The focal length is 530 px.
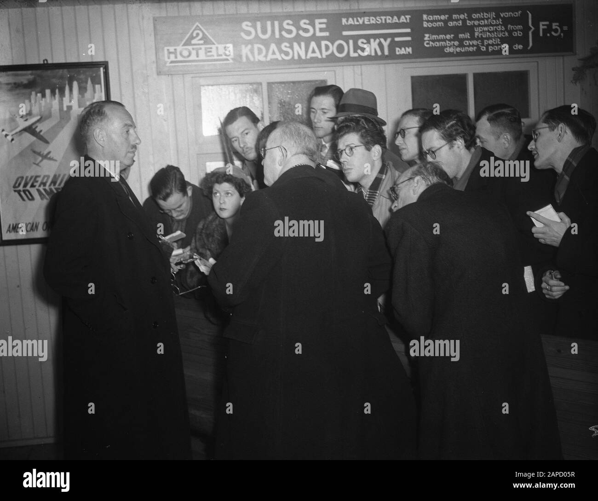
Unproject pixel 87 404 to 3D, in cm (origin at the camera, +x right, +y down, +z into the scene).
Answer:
(-99, 72, 249)

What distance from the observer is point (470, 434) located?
217 cm

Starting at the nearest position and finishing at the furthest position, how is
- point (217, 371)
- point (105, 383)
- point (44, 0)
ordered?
point (105, 383), point (217, 371), point (44, 0)

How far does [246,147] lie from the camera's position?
12.5 ft

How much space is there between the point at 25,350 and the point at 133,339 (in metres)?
2.30

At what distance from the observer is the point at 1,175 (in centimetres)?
415

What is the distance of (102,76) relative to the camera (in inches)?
163

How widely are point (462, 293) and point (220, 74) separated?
287 centimetres

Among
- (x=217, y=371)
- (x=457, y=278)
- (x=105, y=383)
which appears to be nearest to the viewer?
(x=457, y=278)

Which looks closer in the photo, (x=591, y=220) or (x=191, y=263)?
(x=591, y=220)

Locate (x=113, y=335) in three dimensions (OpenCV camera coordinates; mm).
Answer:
(-862, 394, 2469)

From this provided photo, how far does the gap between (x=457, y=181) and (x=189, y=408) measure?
2.08 meters

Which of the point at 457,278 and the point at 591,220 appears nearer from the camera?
the point at 457,278

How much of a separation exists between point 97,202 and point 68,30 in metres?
2.40

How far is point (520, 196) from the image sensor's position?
287 centimetres

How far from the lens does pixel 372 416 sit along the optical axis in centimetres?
234

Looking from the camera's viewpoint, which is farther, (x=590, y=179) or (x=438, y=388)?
(x=590, y=179)

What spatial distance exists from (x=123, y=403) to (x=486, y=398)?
5.41ft

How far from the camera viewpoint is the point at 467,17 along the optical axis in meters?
4.20

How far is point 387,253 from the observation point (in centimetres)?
244

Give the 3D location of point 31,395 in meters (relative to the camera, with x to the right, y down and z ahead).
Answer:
(-2.15, 1.17, 4.26)

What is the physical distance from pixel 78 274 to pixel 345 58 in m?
2.79

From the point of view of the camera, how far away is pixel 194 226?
3793 mm
